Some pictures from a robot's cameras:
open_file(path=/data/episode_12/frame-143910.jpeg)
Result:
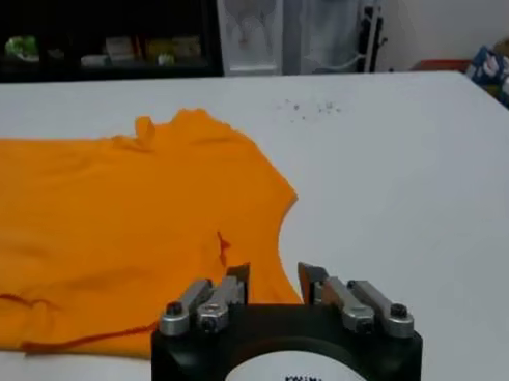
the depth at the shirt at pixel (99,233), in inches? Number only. 14.1
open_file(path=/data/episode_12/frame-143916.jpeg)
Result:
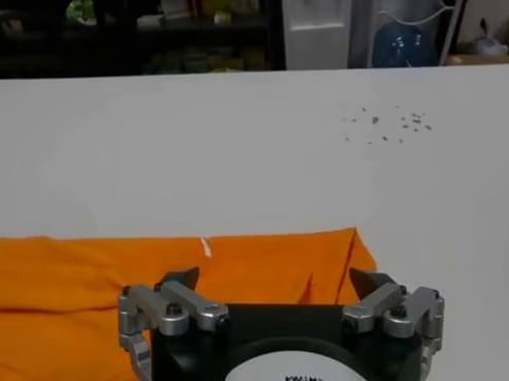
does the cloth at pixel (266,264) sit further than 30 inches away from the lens No.
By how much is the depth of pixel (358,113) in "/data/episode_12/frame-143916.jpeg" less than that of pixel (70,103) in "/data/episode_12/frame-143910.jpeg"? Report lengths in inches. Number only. 5.2
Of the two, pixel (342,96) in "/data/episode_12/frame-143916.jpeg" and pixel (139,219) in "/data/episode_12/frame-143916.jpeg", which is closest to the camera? pixel (139,219) in "/data/episode_12/frame-143916.jpeg"
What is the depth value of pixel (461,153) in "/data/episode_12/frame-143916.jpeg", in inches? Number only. 16.5
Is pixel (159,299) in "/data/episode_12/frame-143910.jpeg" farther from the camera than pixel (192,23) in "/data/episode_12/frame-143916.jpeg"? No.
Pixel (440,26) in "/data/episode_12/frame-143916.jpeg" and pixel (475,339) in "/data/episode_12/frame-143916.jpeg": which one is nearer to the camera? pixel (475,339) in "/data/episode_12/frame-143916.jpeg"
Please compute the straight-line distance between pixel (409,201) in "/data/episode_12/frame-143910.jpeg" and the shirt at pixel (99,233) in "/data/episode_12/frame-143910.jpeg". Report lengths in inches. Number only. 13.4
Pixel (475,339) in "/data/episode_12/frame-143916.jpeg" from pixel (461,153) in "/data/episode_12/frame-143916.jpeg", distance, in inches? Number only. 9.2
